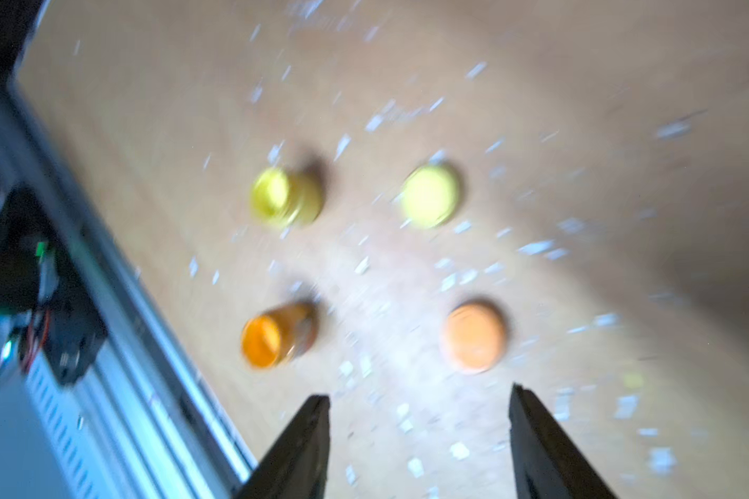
### Tap the orange lid at (473, 337) on its left side, camera view. Does the orange lid at (473, 337) end up farther or closer, relative to the open yellow jar at (285, 196)?
1) closer
2) farther
2) farther

### To wedge a folded napkin into the gap between the orange lid at (473, 337) and the open yellow jar at (285, 196), which side of the open yellow jar at (285, 196) should it go against, from the camera's view: right or left?
1) left
2) right
2) right

### In the camera's image, would moving the yellow lid at (430, 195) straight to the left head it toward the open orange jar at (276, 335)?
1) yes
2) no
1) yes

### Moving leftward in the image from the yellow lid at (430, 195), is the gripper heading away from or toward the open orange jar at (276, 335)?
1) away from
2) toward
2) toward

